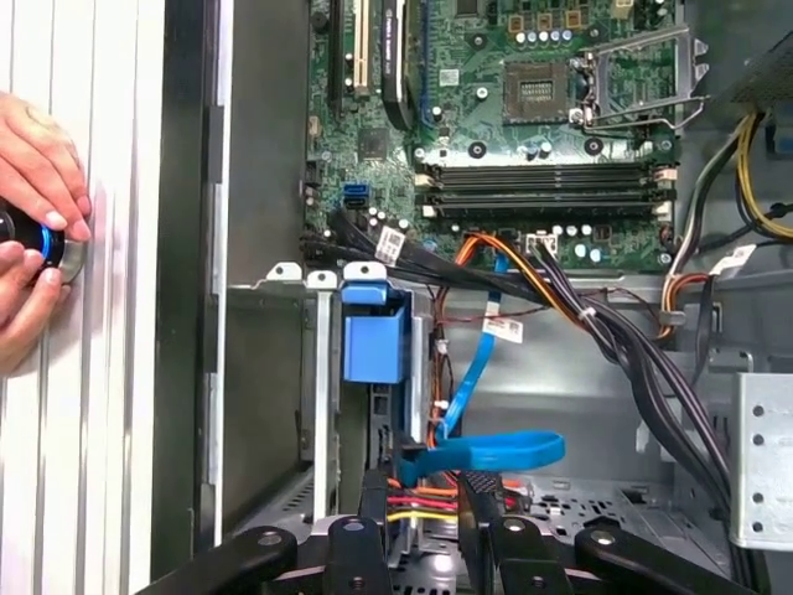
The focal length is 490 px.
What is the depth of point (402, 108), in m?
0.282
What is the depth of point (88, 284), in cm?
40.1
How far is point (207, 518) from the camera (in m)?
0.196
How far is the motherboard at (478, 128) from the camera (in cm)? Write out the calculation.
Physical span ≈ 24.4 cm
Endpoints: (309, 122), (675, 137)
Span in pixels = √((675 − 309)² + (137 − 122)²) = 366 px
Depth = focal length × physical span / span in pixels = 490 × 24.4 / 366 = 32.7 cm
